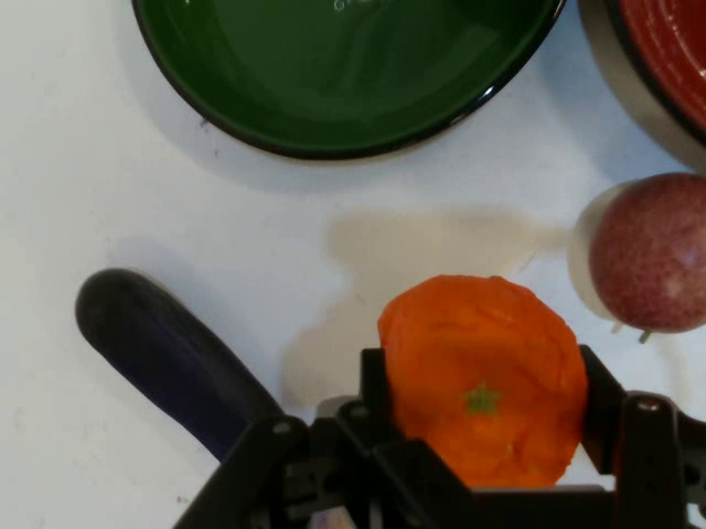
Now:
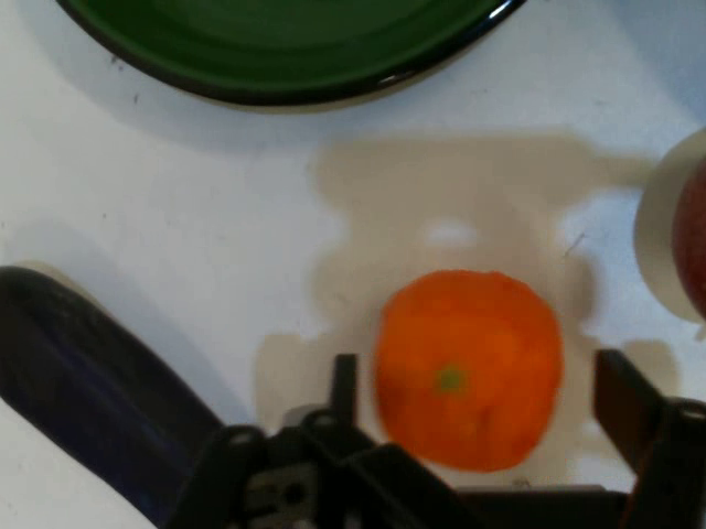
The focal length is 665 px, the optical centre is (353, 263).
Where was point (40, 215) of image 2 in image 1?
[138, 232]
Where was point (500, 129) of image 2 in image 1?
[476, 183]
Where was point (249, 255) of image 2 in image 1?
[292, 266]
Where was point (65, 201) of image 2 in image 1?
[158, 222]
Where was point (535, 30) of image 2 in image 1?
[502, 116]
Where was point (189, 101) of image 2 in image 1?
[254, 155]
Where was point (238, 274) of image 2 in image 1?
[283, 280]
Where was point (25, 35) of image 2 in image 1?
[136, 102]
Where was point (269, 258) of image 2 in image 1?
[307, 269]
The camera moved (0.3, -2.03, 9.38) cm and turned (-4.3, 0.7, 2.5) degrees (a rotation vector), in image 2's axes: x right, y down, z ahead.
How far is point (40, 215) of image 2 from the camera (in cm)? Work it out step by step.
Same point in image 1: (138, 232)
Lens distortion: small
Without the rotation = (138, 232) rotated by (4.3, -0.7, -2.5) degrees = (125, 191)
Parallax in x = 125 - 40 = 85 px
Pixels from centre = 125 - 353 = -228 px
Depth = (focal length × move right - pixels from centre × move ahead) / parallax = (665 × 0.3 - (-228) × 9.38) / 85 = (199.5 - (-2138.64)) / 85 = 2338.14 / 85 = 27.5 cm
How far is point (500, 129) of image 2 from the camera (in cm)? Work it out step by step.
Same point in image 1: (476, 183)
Lens distortion: small
Without the rotation = (476, 183) rotated by (4.3, -0.7, -2.5) degrees = (464, 127)
Parallax in x = 464 - 500 = -36 px
Pixels from centre = 464 - 353 = 111 px
Depth = (focal length × move right - pixels from centre × move ahead) / parallax = (665 × 0.3 - 111 × 9.38) / (-36) = (199.5 - 1041.18) / (-36) = -841.68 / (-36) = 23.4 cm
